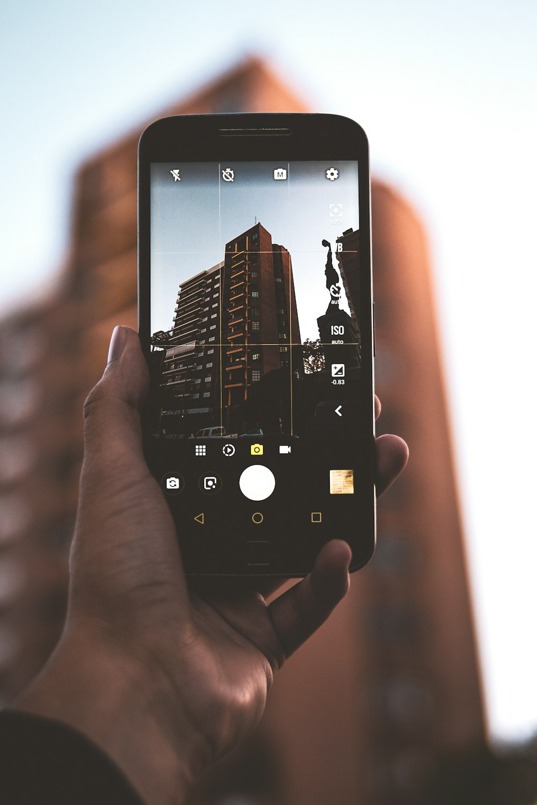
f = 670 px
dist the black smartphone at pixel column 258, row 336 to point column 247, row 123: 2.8 in.
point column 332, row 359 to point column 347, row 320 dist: 0.6 in.
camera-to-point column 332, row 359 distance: 8.7 in.
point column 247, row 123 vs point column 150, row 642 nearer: Point column 150, row 642.
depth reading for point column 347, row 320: 8.7 in.
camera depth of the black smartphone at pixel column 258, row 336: 8.7 in.
